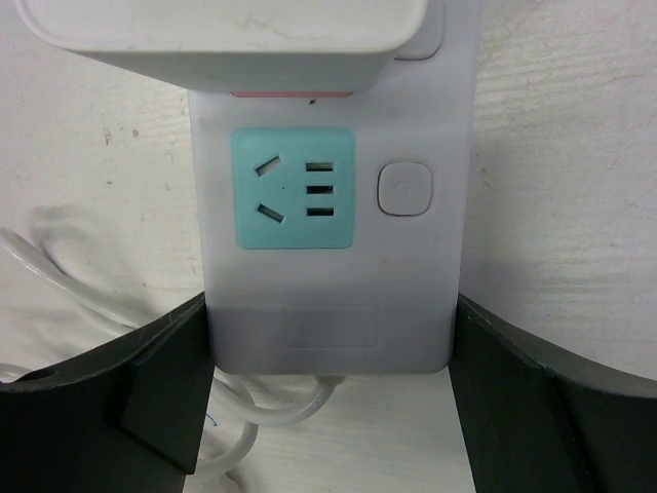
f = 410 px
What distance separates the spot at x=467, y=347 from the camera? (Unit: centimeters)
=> Its depth is about 12.0 centimeters.
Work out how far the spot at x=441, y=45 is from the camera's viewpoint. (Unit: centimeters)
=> 10.4 centimeters.
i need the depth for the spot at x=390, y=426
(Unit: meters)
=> Somewhere near 0.172 meters.
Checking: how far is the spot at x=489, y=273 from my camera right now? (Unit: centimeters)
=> It's about 14.5 centimeters away.
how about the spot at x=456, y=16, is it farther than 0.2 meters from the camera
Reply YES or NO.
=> NO
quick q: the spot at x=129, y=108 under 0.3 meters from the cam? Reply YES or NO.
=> YES
